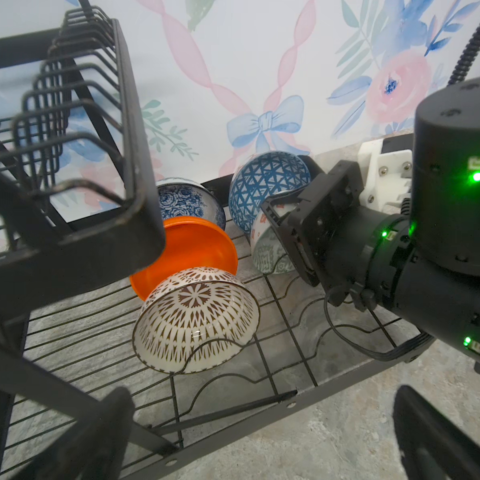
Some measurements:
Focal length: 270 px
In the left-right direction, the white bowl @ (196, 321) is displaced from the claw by 2.8 in to the left.
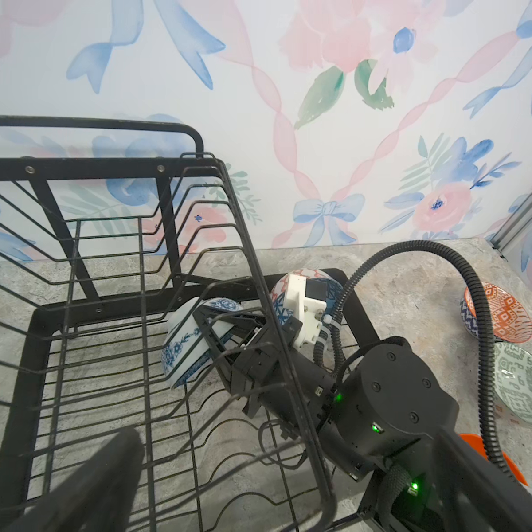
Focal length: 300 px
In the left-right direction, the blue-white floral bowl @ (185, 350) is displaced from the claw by 4.0 in to the left.
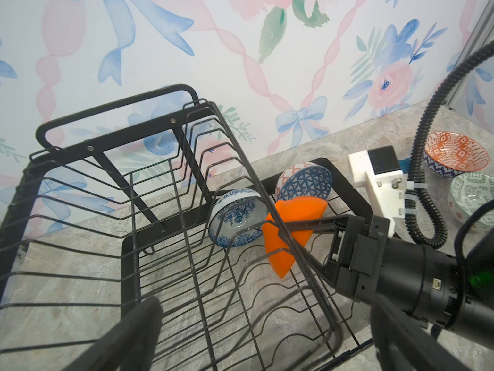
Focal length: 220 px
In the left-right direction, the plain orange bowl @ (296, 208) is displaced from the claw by 1.6 in to the right.
